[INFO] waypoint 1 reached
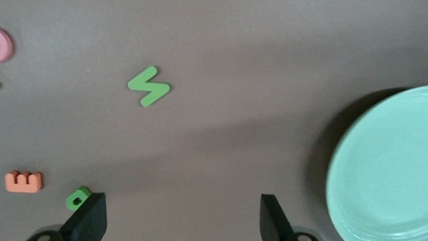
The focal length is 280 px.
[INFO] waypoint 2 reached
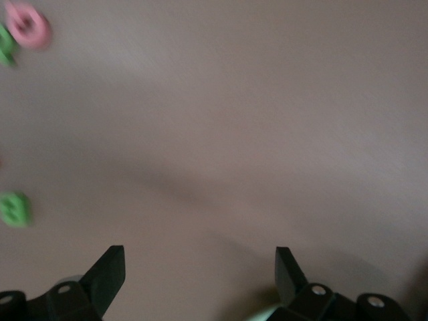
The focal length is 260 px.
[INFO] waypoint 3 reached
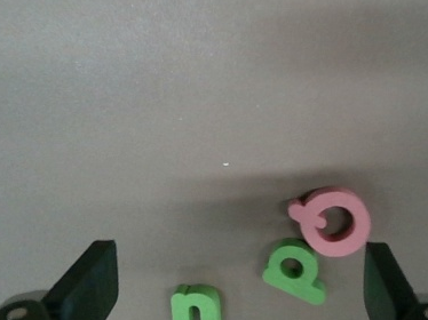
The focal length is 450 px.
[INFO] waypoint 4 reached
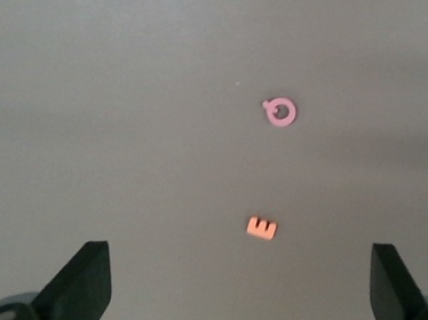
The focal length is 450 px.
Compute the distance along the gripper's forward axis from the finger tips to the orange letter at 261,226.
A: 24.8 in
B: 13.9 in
B
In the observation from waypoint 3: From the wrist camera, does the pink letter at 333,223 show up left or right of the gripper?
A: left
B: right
B
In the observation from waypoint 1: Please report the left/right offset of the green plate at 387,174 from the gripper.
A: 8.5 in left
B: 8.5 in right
B
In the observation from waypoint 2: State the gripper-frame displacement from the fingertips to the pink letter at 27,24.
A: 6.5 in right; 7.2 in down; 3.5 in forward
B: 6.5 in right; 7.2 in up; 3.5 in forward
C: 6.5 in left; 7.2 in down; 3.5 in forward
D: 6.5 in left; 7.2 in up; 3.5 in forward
D
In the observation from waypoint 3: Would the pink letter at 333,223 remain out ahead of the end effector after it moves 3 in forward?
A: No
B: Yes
A
